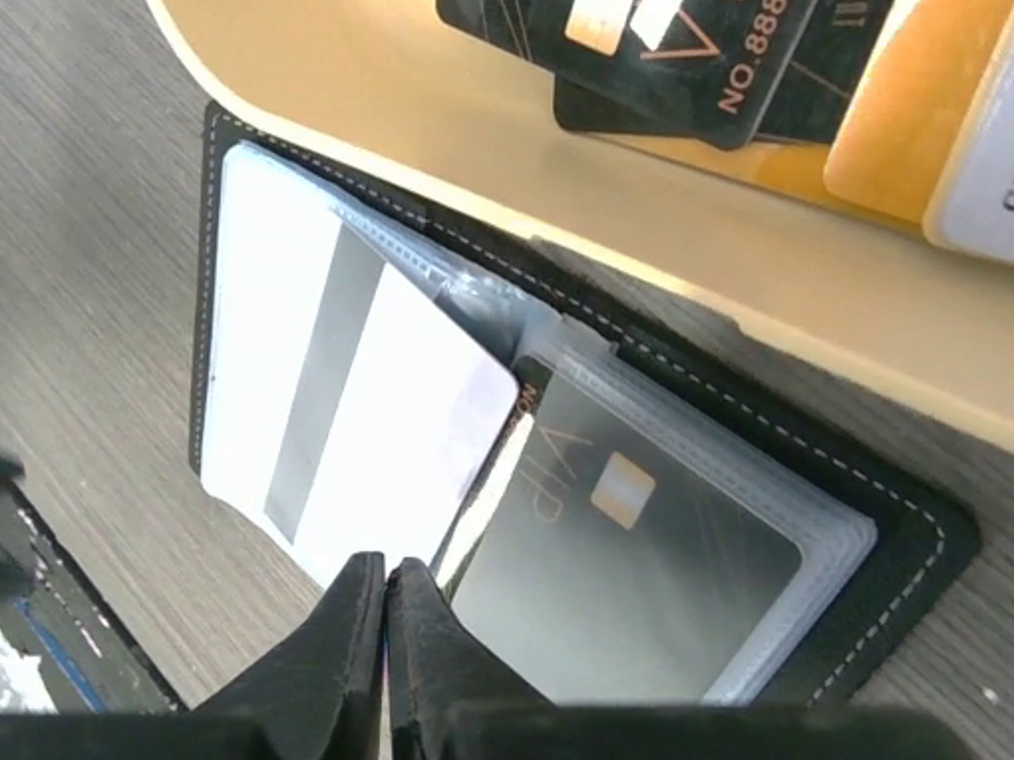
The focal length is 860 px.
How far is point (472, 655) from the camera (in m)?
0.097
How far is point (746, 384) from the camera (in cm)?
12.9
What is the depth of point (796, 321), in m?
0.081
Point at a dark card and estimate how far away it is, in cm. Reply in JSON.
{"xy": [692, 66], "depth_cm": 10.8}
